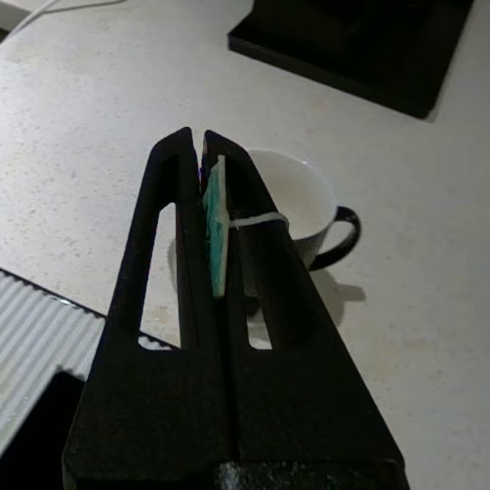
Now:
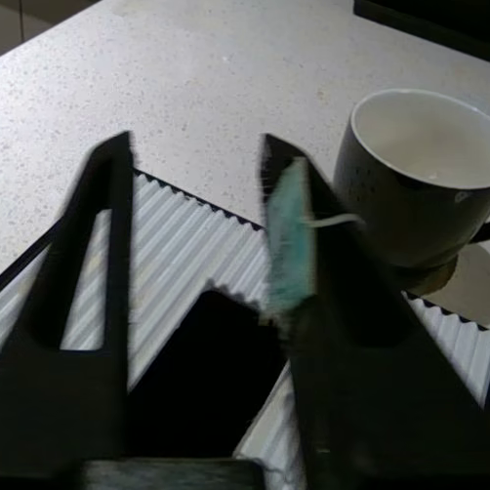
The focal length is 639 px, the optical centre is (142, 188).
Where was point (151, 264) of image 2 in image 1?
[15, 355]
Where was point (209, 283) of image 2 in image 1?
[58, 368]
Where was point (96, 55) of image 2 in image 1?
out of view
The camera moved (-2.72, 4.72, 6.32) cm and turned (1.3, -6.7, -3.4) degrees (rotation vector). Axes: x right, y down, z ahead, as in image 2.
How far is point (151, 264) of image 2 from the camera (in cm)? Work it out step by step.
Same point in image 1: (15, 355)
Lens distortion: small
Without the rotation = (15, 355) rotated by (-1.3, 6.7, 3.4) degrees = (81, 362)
Parallax in y = 362 − 264 = 98 px
Pixels from centre = 362 − 188 = 174 px
Depth = (focal length × move down − pixels from centre × move ahead) ÷ parallax = (639 × 4.72 − 174 × 6.32) ÷ 98 = (3016.08 − 1099.68) ÷ 98 = 1916.4 ÷ 98 = 19.6 cm
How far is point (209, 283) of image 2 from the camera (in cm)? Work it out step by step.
Same point in image 1: (58, 368)
Lens distortion: small
Without the rotation = (58, 368) rotated by (-1.3, 6.7, 3.4) degrees = (122, 379)
Parallax in y = 379 − 283 = 96 px
Pixels from centre = 379 − 188 = 191 px
Depth = (focal length × move down − pixels from centre × move ahead) ÷ parallax = (639 × 4.72 − 191 × 6.32) ÷ 96 = (3016.08 − 1207.12) ÷ 96 = 1808.96 ÷ 96 = 18.8 cm
